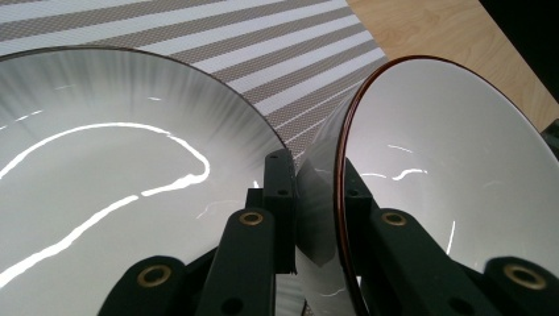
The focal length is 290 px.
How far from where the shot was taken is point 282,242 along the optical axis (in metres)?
0.082

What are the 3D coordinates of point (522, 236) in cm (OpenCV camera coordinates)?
(12.9, 4.2, 15.1)

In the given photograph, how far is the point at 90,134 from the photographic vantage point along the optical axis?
14.8cm

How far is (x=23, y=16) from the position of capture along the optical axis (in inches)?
6.38

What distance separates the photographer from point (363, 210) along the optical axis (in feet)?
0.251

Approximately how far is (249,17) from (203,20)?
4.1 cm

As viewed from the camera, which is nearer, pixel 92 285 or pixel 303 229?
pixel 303 229

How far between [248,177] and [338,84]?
13.3 cm

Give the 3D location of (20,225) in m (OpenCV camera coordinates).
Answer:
(-0.116, 0.030, 0.127)

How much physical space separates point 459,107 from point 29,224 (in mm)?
223

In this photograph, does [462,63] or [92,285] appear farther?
[462,63]

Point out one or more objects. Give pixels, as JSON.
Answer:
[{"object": "bowl", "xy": [455, 171]}]

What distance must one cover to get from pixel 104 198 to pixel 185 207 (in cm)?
4.0

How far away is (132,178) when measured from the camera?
0.153m

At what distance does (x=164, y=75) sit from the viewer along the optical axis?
15.8 cm

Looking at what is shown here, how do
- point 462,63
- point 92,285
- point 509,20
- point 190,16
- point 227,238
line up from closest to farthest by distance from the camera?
1. point 227,238
2. point 92,285
3. point 190,16
4. point 462,63
5. point 509,20

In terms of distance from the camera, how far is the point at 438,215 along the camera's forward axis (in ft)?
0.557

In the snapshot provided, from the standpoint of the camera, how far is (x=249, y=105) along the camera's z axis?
0.551 ft
